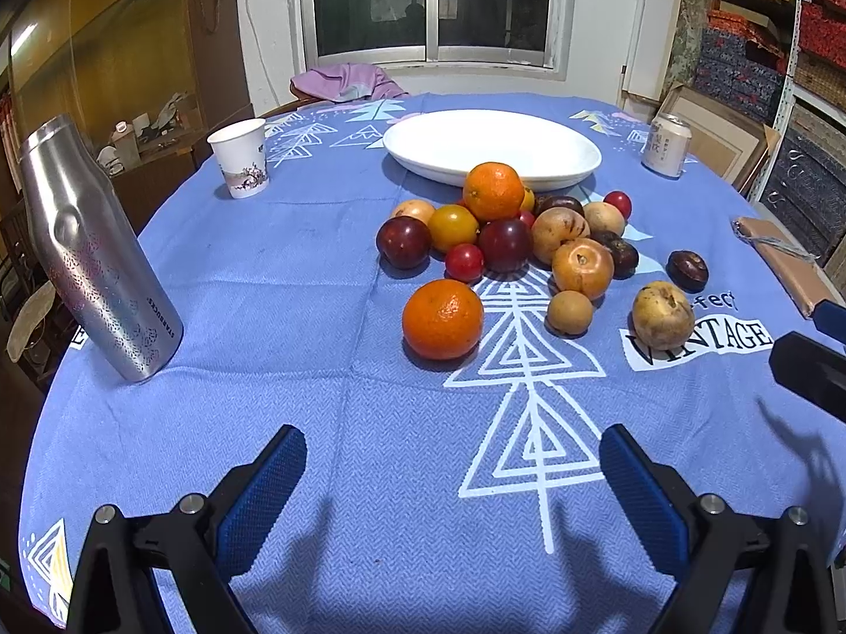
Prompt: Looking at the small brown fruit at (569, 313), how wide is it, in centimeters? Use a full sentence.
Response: Side to side, the width of the small brown fruit at (569, 313) is about 2.9 cm.

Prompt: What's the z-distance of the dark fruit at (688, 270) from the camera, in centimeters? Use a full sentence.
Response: From the lens, the dark fruit at (688, 270) is about 25.0 cm away.

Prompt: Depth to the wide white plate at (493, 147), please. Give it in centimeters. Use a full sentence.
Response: The wide white plate at (493, 147) lies at roughly 42.1 cm from the camera.

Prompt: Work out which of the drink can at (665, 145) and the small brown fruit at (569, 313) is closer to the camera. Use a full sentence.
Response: Between the small brown fruit at (569, 313) and the drink can at (665, 145), the nearer to the camera turns out to be the small brown fruit.

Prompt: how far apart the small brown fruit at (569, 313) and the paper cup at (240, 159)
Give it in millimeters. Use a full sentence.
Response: A straight line from the small brown fruit at (569, 313) to the paper cup at (240, 159) would be 377 mm long.

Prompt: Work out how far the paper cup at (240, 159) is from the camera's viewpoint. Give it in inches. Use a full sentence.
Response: The paper cup at (240, 159) has a depth from the camera of 12.6 in.

